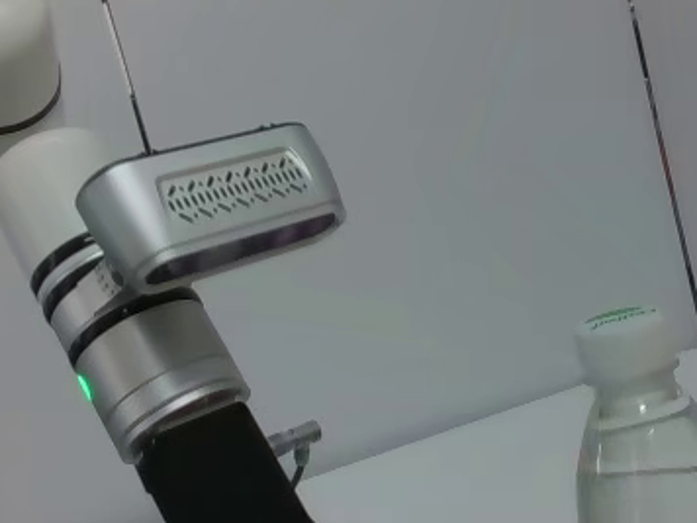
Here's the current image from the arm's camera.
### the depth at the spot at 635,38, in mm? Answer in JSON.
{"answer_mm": 959}

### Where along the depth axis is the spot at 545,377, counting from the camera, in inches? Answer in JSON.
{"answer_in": 38.1}

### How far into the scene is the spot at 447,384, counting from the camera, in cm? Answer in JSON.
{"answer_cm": 94.7}

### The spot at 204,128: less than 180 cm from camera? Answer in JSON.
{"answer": true}

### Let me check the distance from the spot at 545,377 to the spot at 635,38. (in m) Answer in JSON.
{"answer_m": 0.287}

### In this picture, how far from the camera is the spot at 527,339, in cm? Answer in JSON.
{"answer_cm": 96.0}

